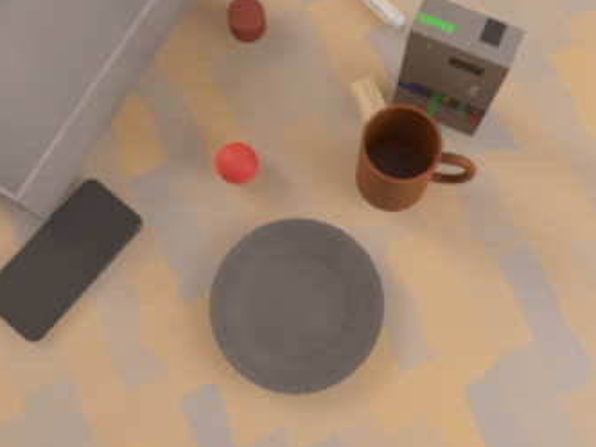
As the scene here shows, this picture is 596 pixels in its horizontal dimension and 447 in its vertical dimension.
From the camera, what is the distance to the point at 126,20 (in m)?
0.87

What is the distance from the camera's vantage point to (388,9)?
0.85 metres

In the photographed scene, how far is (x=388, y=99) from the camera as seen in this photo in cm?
84.5

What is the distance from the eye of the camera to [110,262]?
0.81m

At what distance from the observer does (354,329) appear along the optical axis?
0.79 metres

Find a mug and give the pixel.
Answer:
(403,155)

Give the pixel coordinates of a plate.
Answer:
[297,306]

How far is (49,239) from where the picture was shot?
2.676ft

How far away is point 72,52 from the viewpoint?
0.86 m

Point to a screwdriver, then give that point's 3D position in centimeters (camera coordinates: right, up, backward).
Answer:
(383, 9), at (8.5, 21.2, -84.8)

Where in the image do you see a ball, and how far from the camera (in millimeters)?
[237,164], 795 millimeters
